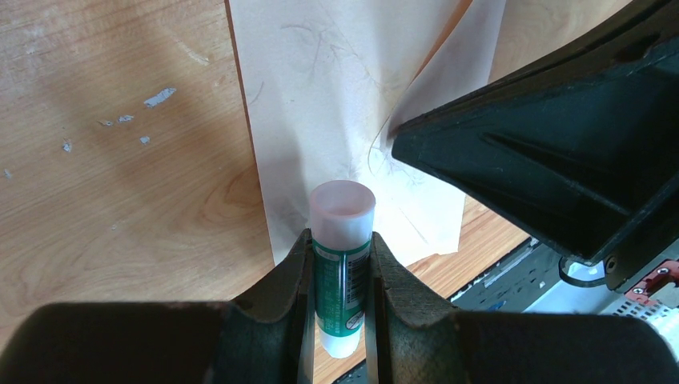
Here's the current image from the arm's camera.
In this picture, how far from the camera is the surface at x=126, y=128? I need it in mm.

96

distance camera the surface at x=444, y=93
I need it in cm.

15.0

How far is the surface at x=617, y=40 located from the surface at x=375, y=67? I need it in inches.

2.8

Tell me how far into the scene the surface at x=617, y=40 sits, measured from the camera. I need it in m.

0.089

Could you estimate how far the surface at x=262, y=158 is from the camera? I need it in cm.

12.1

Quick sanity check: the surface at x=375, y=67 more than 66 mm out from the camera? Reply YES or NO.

YES

